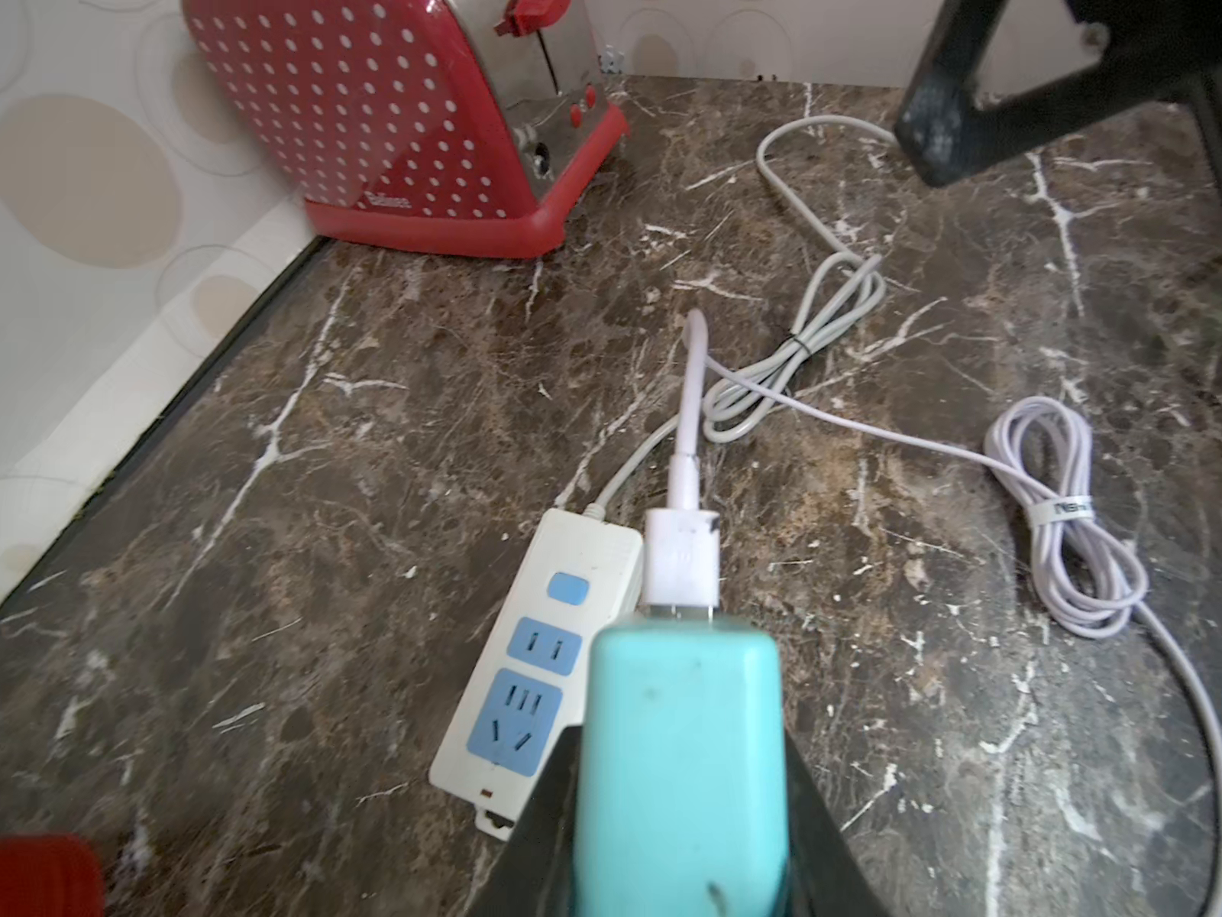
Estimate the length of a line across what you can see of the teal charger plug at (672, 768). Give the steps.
Actual span ~ 2.6 cm
Edge pixels: (580, 768), (785, 768)
Span in pixels = 785 - 580 = 205 px
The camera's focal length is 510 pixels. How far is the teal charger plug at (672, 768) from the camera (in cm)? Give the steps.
Distance = focal length * actual span / span in pixels = 510 * 2.6 / 205 = 6.5 cm
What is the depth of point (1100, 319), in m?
0.341
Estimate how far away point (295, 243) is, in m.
0.507
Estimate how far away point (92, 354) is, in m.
0.386
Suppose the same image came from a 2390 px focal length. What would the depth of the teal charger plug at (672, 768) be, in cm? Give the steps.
Distance = focal length * actual span / span in pixels = 2390 * 2.6 / 205 = 30.3 cm
